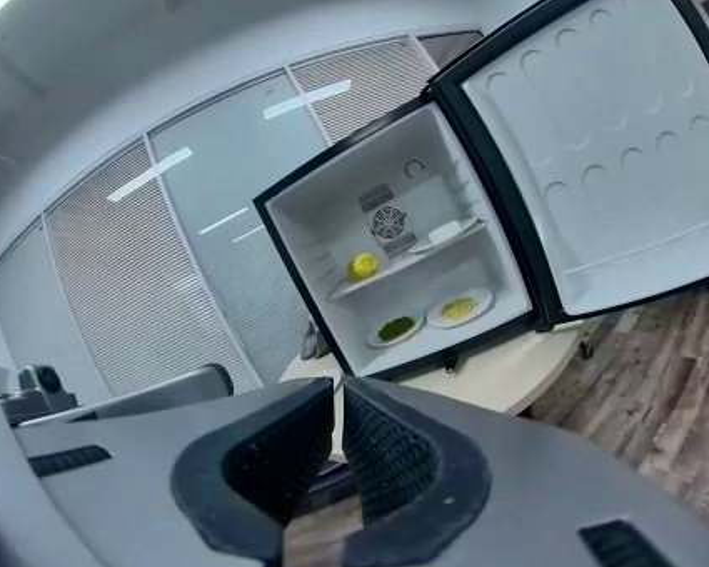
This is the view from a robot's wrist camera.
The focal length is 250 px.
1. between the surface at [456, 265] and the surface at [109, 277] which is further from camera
When the surface at [456, 265] and the surface at [109, 277] are compared by camera distance, the farther is the surface at [109, 277].
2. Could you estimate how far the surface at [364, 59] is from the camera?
Along the camera's viewing axis, the surface at [364, 59] is 1.52 metres out.
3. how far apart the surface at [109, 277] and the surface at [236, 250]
The distance separating the surface at [109, 277] and the surface at [236, 250] is roughly 1.00 metres.
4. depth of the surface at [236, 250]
The range from the camera to the surface at [236, 250] is 1.46 metres.
